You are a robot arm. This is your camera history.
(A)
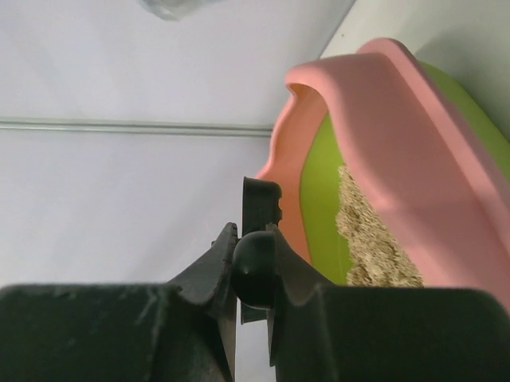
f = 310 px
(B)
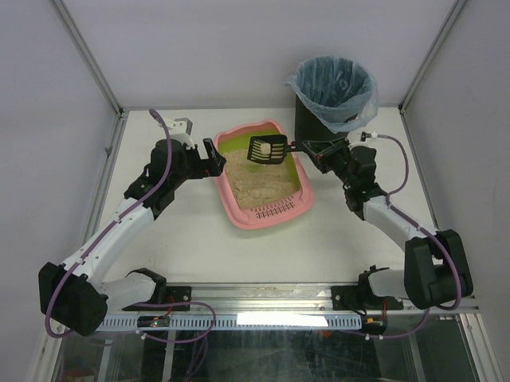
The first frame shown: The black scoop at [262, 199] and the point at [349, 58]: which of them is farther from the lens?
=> the point at [349, 58]
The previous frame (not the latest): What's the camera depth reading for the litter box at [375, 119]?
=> 21.2 cm
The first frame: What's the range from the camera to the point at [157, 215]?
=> 85.1 cm
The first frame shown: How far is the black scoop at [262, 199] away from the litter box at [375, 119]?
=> 9.5 cm
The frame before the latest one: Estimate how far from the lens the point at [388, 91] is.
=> 23.0 cm
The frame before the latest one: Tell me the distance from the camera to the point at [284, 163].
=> 41.9 cm
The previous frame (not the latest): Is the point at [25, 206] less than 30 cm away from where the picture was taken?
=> nope
